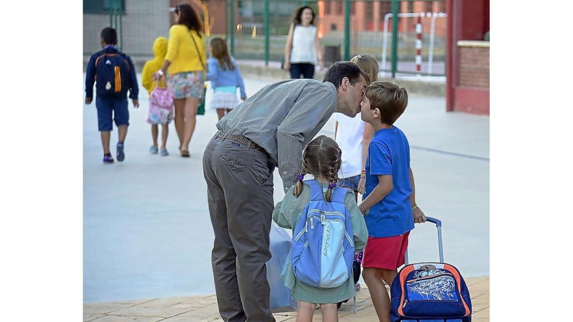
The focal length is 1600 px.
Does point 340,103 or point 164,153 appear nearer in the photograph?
point 340,103

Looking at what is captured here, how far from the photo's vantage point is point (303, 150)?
708 cm

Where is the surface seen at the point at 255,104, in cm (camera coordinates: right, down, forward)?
(-14, -25, 716)

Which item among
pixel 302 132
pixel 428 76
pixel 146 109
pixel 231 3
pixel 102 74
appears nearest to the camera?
pixel 302 132

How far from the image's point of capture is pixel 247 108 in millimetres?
7203

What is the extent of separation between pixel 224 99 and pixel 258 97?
37.4 ft

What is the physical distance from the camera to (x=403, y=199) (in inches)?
295

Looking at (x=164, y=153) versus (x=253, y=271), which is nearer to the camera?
(x=253, y=271)

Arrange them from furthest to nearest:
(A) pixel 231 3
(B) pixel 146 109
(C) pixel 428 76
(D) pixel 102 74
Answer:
(A) pixel 231 3, (C) pixel 428 76, (B) pixel 146 109, (D) pixel 102 74

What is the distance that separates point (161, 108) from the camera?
1775 centimetres

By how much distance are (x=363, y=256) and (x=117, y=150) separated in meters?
9.98

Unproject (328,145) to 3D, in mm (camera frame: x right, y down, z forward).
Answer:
(180, -66, 6907)

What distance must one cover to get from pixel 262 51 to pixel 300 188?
36839mm

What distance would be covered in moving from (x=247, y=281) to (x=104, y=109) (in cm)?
1009

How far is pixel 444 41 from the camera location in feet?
118

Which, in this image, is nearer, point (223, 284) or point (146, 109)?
point (223, 284)

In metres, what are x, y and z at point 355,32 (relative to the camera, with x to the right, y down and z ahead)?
(1.62, -3.04, 37.84)

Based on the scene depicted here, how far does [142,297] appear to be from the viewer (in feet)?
30.2

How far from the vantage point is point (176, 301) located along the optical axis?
8.95 meters

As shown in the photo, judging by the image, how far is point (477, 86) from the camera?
25.5 m

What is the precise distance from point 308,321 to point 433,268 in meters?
0.61

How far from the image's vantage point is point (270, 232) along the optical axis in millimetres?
7808

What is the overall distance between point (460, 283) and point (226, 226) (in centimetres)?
119
